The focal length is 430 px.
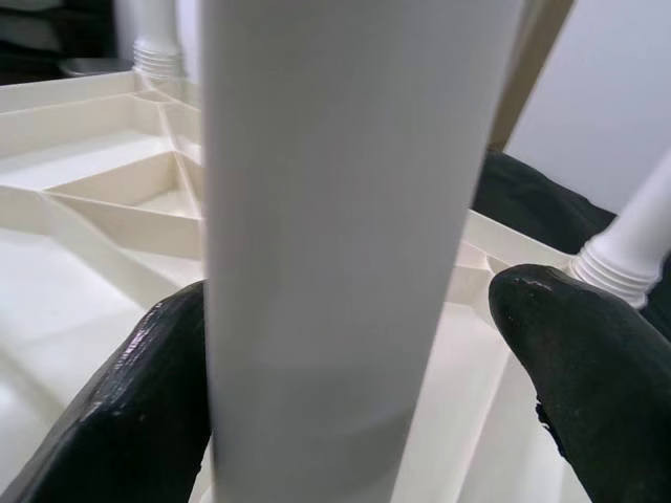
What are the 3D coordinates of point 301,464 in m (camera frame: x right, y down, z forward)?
(-0.005, 0.035, 0.068)

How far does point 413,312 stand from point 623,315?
36 millimetres

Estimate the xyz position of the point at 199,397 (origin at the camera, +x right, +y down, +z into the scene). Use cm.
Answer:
(-2.2, 2.5, 6.8)

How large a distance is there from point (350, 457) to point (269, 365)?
0.079ft

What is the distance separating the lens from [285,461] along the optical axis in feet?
0.221

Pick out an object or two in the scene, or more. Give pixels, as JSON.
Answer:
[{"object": "leg", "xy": [336, 210]}]

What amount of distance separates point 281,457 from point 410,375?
0.080ft

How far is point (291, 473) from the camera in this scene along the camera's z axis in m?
0.068

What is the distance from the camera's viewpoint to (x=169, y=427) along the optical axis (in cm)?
6.2

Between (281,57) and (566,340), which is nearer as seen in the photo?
(281,57)

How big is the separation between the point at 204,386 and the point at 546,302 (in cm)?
6.3

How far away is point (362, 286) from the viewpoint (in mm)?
57

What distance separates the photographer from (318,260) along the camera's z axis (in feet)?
0.181

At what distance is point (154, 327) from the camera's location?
2.73 inches

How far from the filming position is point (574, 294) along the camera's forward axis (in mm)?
77

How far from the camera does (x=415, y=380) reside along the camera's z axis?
73 mm
